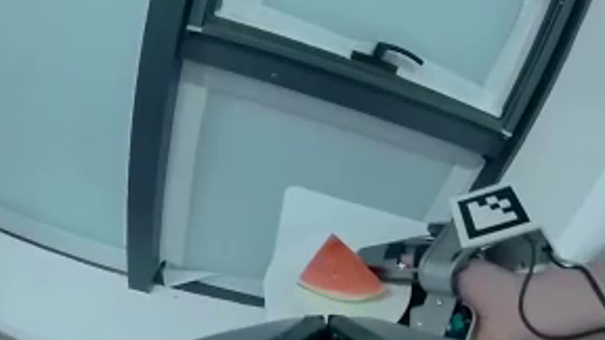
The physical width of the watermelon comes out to 6 cm.
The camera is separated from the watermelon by 29 cm.
